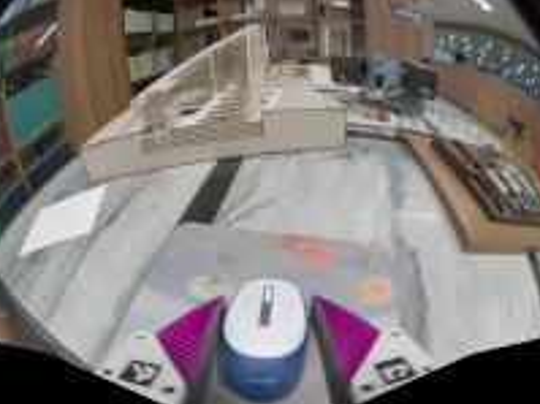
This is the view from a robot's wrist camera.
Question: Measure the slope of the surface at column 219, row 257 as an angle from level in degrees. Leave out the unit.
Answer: 1

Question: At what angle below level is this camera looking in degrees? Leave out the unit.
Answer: 37

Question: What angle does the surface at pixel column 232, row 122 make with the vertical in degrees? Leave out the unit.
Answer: 8

